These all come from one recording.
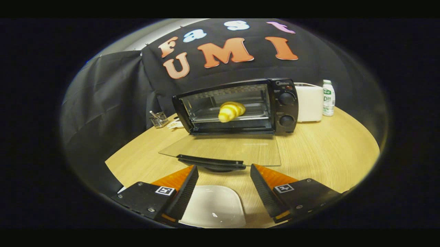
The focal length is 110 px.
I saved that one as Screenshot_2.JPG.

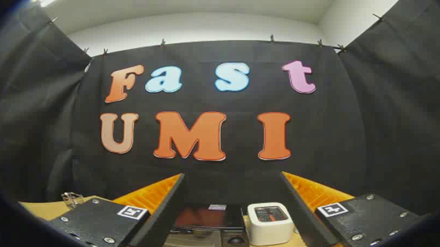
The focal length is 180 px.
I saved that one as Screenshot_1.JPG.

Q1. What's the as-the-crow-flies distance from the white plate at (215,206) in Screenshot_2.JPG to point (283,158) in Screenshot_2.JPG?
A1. 19.0 centimeters

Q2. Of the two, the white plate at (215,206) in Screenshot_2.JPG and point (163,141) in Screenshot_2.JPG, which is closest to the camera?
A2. the white plate at (215,206) in Screenshot_2.JPG

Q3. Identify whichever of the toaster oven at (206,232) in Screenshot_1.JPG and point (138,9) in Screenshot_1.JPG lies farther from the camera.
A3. point (138,9) in Screenshot_1.JPG

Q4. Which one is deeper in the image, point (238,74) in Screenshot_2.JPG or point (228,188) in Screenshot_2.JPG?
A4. point (238,74) in Screenshot_2.JPG

